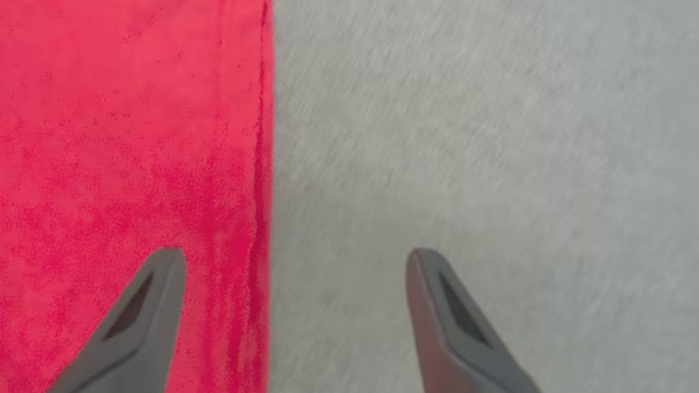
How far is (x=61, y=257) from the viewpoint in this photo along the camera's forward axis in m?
0.197

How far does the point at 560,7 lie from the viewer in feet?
0.934

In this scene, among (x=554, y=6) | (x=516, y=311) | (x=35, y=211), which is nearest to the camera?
(x=35, y=211)

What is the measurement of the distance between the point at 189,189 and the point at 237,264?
0.034 m

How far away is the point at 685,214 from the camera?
0.273m

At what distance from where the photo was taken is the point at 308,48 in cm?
24.0

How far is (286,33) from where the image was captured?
23.9cm

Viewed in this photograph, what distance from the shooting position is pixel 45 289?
19.3 centimetres

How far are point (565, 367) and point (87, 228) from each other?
19.1 centimetres

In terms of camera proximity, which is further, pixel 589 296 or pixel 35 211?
pixel 589 296

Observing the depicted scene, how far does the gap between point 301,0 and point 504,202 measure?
0.122 m

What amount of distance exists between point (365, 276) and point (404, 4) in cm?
12.4

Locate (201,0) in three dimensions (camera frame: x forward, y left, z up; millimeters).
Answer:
(232, 62, 82)

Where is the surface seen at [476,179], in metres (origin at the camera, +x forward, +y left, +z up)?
(0.245, -0.052, 0.007)

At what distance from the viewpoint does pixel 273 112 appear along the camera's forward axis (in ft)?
0.752

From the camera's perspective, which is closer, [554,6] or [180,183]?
[180,183]

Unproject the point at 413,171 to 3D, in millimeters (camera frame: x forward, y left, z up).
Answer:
(238, -26, 10)

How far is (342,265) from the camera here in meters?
0.222

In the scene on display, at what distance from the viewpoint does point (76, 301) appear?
0.194 metres

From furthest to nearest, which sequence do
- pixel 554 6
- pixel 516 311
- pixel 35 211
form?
1. pixel 554 6
2. pixel 516 311
3. pixel 35 211

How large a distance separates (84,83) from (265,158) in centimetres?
7.7

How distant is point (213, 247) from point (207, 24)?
93 mm

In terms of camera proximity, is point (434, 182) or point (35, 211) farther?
point (434, 182)
